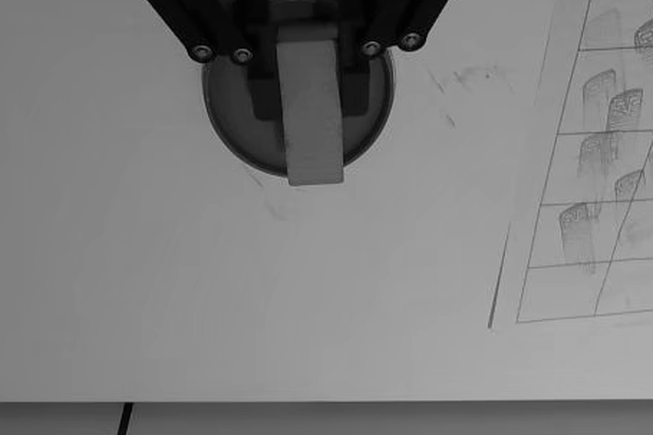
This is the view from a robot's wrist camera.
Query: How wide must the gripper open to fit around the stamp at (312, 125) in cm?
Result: 1.7
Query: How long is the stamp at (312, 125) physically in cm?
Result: 4.9
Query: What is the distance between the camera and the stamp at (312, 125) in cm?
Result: 17.3
